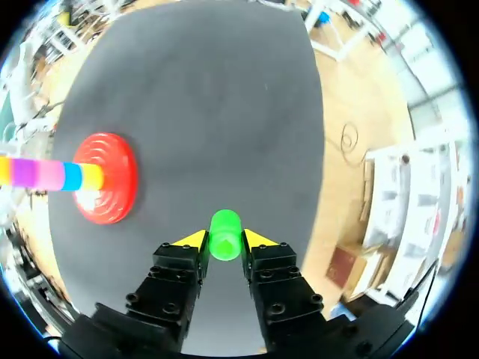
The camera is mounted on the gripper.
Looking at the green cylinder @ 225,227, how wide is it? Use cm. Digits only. 2.4
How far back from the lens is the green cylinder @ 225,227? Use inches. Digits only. 4.7
